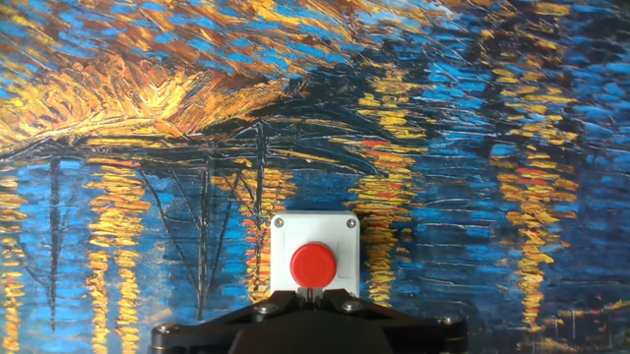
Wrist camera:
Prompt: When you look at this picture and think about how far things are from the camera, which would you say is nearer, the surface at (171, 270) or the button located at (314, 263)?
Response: the button located at (314, 263)

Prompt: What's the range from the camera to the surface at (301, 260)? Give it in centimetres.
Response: 30.5 cm

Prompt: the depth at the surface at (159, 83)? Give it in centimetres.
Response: 39.4 cm

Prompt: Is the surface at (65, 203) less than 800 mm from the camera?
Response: yes

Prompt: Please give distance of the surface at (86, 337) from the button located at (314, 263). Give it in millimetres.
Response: 238 mm

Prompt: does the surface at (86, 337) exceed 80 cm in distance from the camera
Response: no

